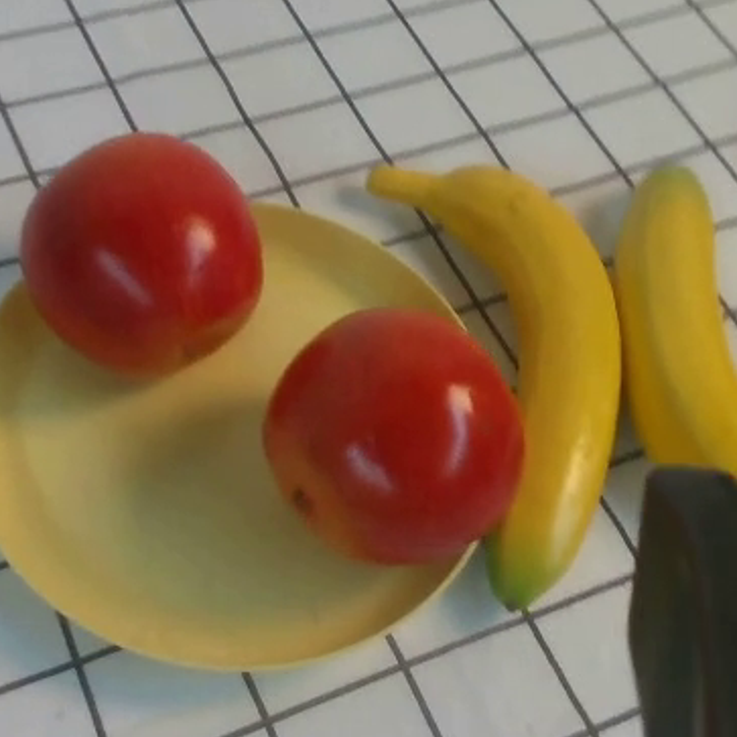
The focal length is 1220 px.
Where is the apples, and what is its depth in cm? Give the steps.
Pixel: (141, 248)
Endpoints: (60, 171), (228, 339)
Size in pixels = sqrt((228 - 60)**2 + (339 - 171)**2) = 238 px
Physical size ~ 8.0 cm
Distance from the camera = focal length * physical size / size in pixels = 1220 * 8.0 / 238 = 41.0 cm
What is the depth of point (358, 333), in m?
0.38
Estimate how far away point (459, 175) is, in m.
0.50
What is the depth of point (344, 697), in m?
0.40
